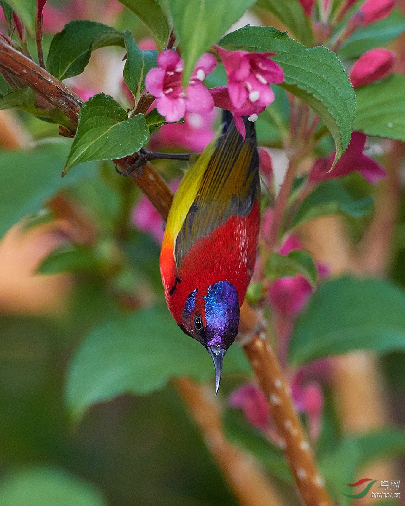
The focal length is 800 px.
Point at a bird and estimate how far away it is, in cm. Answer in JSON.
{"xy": [214, 239], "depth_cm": 26.5}
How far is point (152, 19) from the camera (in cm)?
20.7
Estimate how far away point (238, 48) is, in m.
0.20
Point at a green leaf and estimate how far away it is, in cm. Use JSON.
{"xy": [139, 359], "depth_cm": 30.5}
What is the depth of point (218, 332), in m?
0.25
